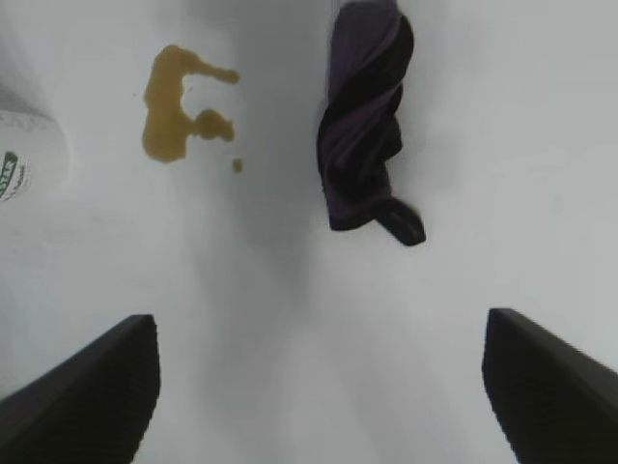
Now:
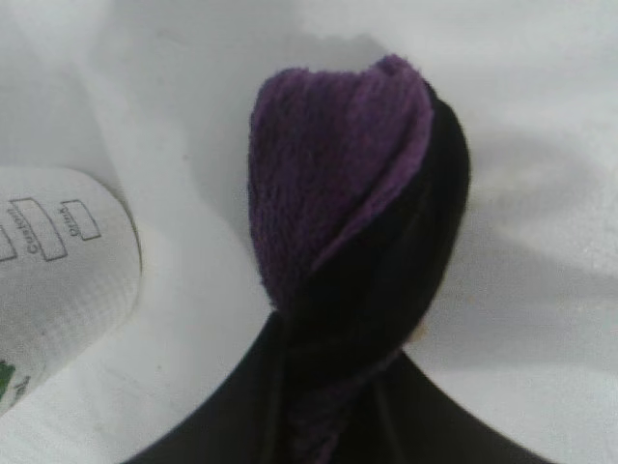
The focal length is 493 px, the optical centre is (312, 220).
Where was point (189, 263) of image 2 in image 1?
[77, 141]
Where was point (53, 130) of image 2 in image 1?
[25, 104]
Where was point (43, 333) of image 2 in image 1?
[15, 148]
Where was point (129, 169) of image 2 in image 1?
[52, 111]
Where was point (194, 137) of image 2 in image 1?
[69, 92]
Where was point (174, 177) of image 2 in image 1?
[66, 109]
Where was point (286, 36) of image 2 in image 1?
[89, 47]
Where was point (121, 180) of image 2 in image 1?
[50, 116]
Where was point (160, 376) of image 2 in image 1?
[77, 192]
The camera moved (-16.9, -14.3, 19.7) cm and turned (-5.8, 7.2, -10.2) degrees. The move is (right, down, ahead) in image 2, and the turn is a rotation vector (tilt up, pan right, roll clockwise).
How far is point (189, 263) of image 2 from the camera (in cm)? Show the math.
Match in image 1: (77, 141)
Lens distortion: small
Corrected for the turn = (77, 141) rotated by (5.8, -7.2, 10.2) degrees = (13, 31)
Disparity in y = 31 - 263 = -232 px
Pixels from centre = 31 - 220 = -189 px
Depth = (focal length × move down - pixels from centre × move ahead) / disparity = (493 × (-14.3) - (-189) × 19.7) / (-232) = (-7049.9 - (-3723.3)) / (-232) = -3326.6 / (-232) = 14.3 cm
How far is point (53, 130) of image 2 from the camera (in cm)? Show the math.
Match in image 1: (25, 104)
Lens distortion: small
Corrected for the turn = (25, 104) rotated by (5.8, -7.2, 10.2) degrees = (-44, -25)
Disparity in y = -25 - 130 = -155 px
Pixels from centre = -25 - 220 = -245 px
Depth = (focal length × move down - pixels from centre × move ahead) / disparity = (493 × (-14.3) - (-245) × 19.7) / (-155) = (-7049.9 - (-4826.5)) / (-155) = -2223.4 / (-155) = 14.3 cm
